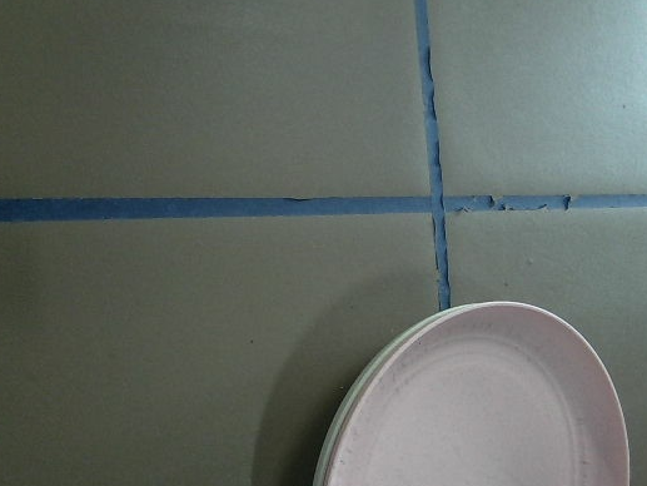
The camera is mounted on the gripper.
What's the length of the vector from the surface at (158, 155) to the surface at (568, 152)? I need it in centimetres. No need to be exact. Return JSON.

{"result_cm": 30}

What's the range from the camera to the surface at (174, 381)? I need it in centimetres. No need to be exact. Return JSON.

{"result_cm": 28}

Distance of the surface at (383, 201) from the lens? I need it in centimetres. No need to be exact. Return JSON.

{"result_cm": 34}

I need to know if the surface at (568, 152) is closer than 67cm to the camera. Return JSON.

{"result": true}

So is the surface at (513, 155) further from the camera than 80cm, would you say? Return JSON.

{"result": false}

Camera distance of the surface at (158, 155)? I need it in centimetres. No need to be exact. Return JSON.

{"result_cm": 28}

